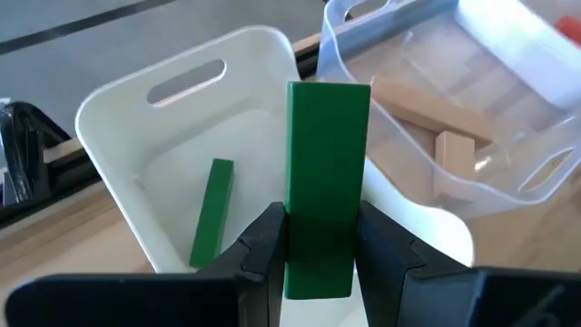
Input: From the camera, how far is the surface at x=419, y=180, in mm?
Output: About 256 mm
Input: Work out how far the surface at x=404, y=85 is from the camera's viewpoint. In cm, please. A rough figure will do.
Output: About 28 cm
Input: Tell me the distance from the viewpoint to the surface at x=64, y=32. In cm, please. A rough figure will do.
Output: About 137 cm
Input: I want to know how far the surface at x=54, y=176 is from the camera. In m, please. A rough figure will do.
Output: About 0.20 m
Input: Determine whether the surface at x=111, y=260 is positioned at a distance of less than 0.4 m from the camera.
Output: Yep
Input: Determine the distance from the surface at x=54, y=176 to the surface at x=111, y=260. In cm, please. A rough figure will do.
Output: About 7 cm
